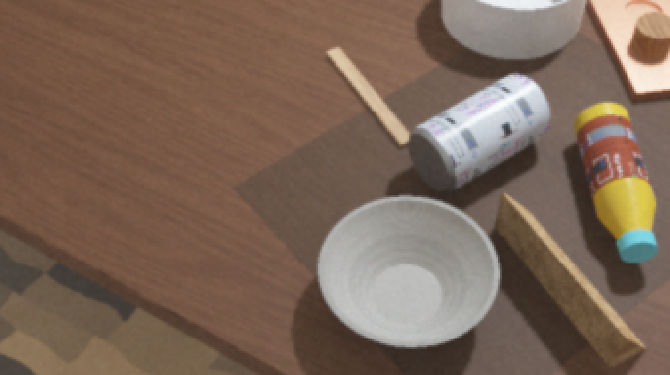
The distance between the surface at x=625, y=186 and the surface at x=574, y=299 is 113 millimetres.
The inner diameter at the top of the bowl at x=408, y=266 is 136 millimetres.
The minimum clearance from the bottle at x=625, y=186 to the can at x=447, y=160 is 25 millimetres.
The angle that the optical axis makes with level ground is 51 degrees.
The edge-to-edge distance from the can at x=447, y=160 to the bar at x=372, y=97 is 24 millimetres.
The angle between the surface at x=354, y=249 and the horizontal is 46 degrees.
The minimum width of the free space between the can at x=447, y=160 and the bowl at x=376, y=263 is 32 millimetres.
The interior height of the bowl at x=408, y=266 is 40 millimetres.
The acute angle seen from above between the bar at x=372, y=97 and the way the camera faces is 26 degrees.
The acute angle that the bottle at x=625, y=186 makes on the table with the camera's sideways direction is 89 degrees.
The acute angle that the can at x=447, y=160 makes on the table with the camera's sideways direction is 35 degrees.
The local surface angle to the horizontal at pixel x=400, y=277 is 0 degrees.
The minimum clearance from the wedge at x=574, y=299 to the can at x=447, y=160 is 40 millimetres.
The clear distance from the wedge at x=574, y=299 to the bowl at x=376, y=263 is 33 millimetres.
